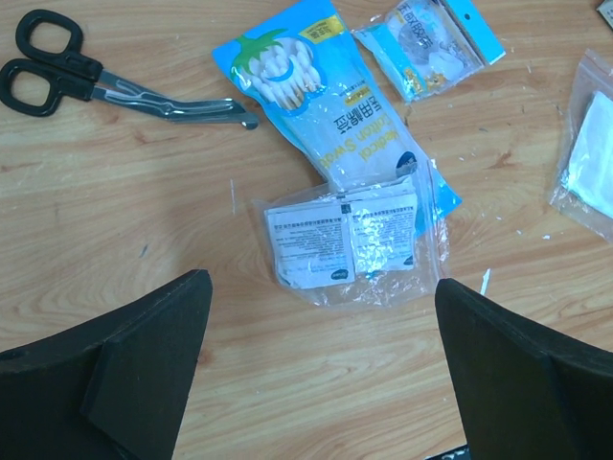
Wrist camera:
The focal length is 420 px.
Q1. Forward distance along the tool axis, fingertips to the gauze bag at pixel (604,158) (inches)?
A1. 7.2 in

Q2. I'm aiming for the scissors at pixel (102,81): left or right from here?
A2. Left

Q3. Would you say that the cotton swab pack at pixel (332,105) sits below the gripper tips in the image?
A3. No

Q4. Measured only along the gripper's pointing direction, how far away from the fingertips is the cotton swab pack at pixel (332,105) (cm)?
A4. 15.1 cm

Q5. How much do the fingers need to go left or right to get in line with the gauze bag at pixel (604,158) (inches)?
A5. Right: 8.9 in

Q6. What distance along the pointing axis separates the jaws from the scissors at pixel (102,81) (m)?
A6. 0.145 m

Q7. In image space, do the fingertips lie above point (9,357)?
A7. Yes

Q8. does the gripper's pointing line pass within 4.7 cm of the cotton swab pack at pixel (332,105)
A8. Yes

